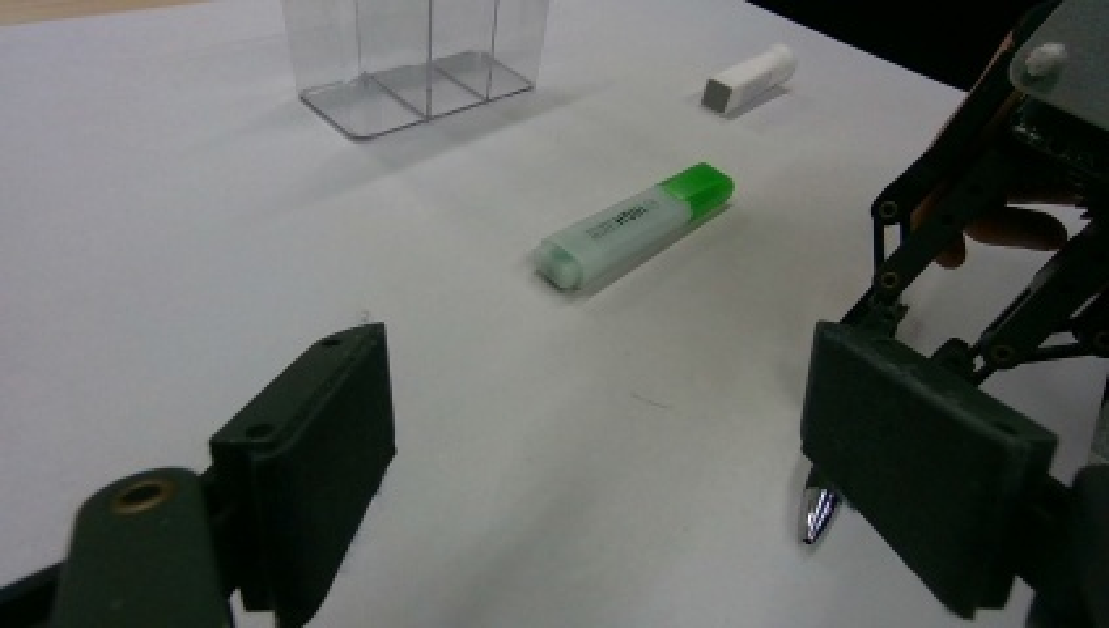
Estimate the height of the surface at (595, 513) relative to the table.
0.0 centimetres
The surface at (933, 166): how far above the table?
8.2 centimetres
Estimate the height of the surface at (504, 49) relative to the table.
3.0 centimetres
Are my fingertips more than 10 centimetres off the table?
No
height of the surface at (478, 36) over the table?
4.0 centimetres
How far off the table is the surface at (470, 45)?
3.6 centimetres
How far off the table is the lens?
15.4 centimetres
